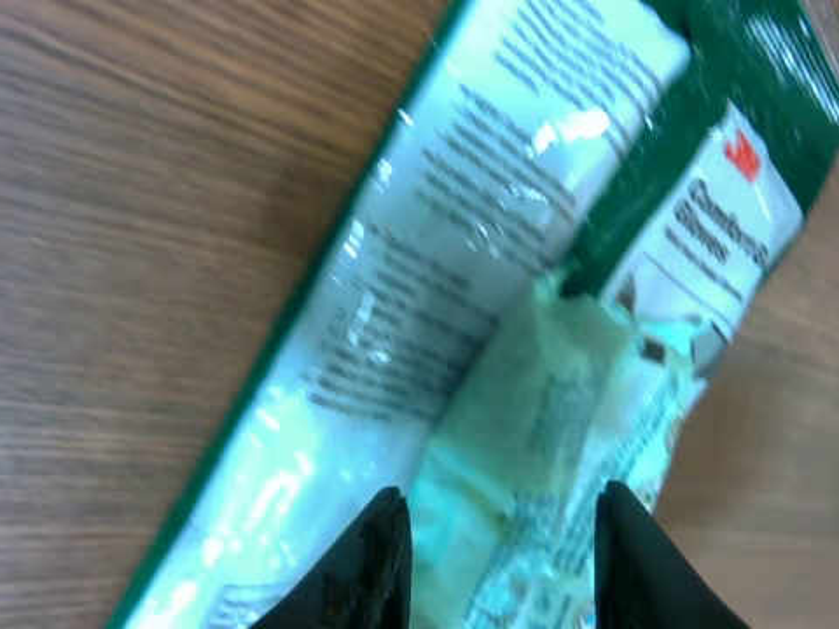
What is the separation between the fingertips and the green plastic glove packet at 570,96? Answer in a sentence. Answer: The green plastic glove packet at 570,96 is 9.2 centimeters away.
